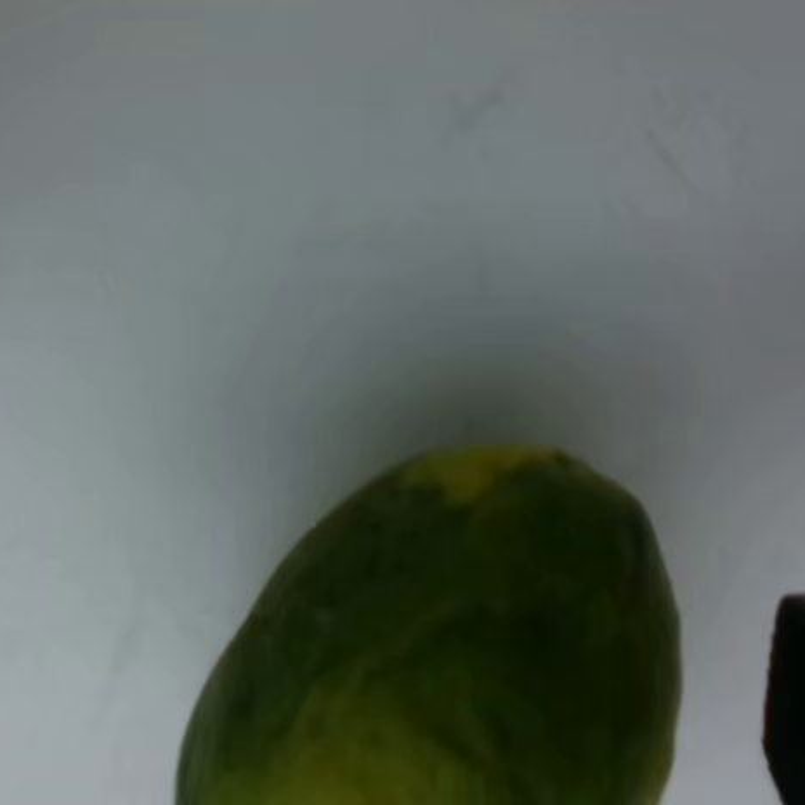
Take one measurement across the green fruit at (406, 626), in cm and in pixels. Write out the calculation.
True span ≈ 6.2 cm
Edge pixels: (243, 626), (677, 626)
Span in pixels = 677 − 243 = 434 px
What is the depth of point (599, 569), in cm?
13.9
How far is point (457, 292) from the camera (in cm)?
16.8
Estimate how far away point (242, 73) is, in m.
0.167
